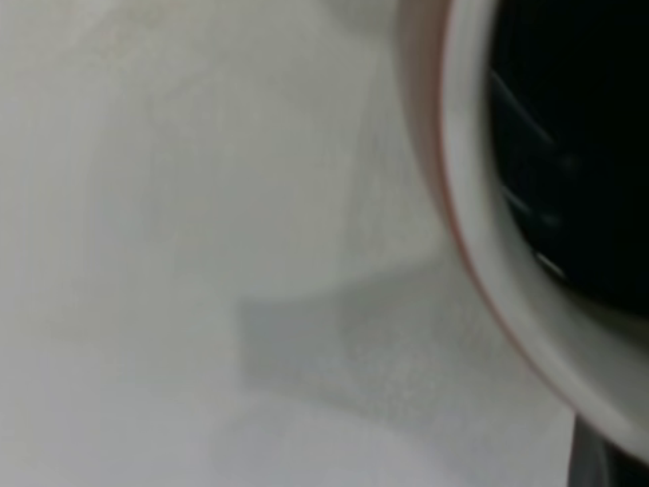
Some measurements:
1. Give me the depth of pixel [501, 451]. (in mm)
185 mm.
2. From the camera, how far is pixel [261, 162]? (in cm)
17.1 cm.
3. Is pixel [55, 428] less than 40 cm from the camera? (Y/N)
Y.
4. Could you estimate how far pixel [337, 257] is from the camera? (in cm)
17.5 cm.
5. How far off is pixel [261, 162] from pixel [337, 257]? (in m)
0.026 m.
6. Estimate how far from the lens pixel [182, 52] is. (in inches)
6.5 in.
